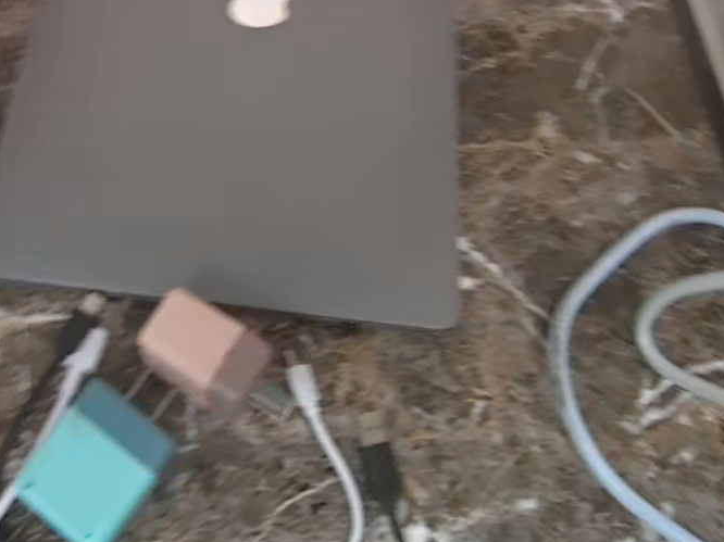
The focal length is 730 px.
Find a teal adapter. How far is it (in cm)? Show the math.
Location: (92, 471)
Edge pixels: (50, 435), (140, 502)
Size in the image = √((140 - 50)² + (502 - 435)²) = 112 px
Physical size ≈ 4.0 cm
Depth = focal length · physical size / size in the image = 730 · 4.0 / 112 = 26.1 cm
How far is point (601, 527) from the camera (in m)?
0.312
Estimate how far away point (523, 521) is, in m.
0.308
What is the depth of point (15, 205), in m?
0.314
